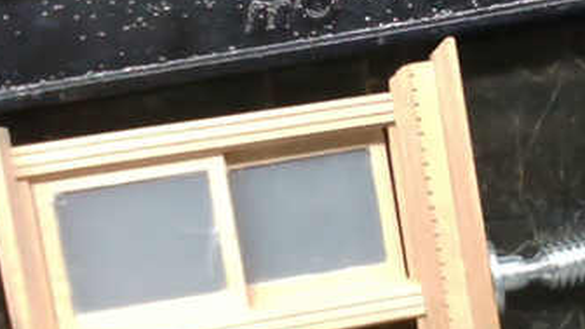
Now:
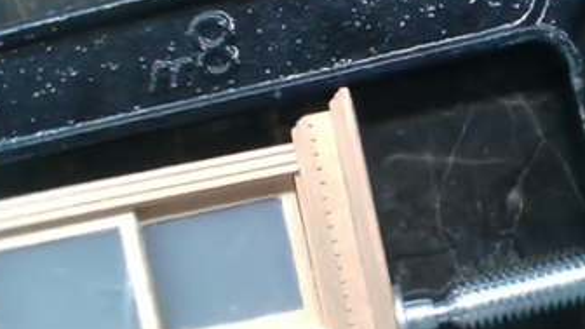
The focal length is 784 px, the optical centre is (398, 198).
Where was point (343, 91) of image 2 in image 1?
[449, 40]
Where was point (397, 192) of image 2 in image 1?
[482, 154]
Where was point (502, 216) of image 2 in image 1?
[583, 186]
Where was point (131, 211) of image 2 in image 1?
[220, 154]
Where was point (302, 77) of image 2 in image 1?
[402, 26]
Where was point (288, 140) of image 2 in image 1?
[383, 90]
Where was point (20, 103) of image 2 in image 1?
[108, 36]
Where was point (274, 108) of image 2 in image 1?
[367, 58]
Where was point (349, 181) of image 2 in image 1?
[449, 140]
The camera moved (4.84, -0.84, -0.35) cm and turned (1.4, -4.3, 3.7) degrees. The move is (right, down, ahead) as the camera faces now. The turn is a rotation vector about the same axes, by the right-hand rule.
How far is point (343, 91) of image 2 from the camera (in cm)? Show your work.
Match in image 1: (449, 40)
Lens distortion: small
Corrected for the turn = (449, 40) rotated by (-1.4, 4.3, -3.7) degrees = (498, 54)
Parallax in x = 498 - 343 = 155 px
Pixels from centre = 498 - 398 = 100 px
Depth = (focal length * move right - pixels from centre * move ahead) / parallax = (784 * 4.84 - 100 * (-0.35)) / 155 = (3794.56 - (-35)) / 155 = 3829.56 / 155 = 24.7 cm
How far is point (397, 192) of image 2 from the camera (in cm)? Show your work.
Match in image 1: (482, 154)
Lens distortion: small
Corrected for the turn = (482, 154) rotated by (-1.4, 4.3, -3.7) degrees = (539, 166)
Parallax in x = 539 - 397 = 142 px
Pixels from centre = 539 - 398 = 141 px
Depth = (focal length * move right - pixels from centre * move ahead) / parallax = (784 * 4.84 - 141 * (-0.35)) / 142 = (3794.56 - (-49.35)) / 142 = 3843.91 / 142 = 27.1 cm
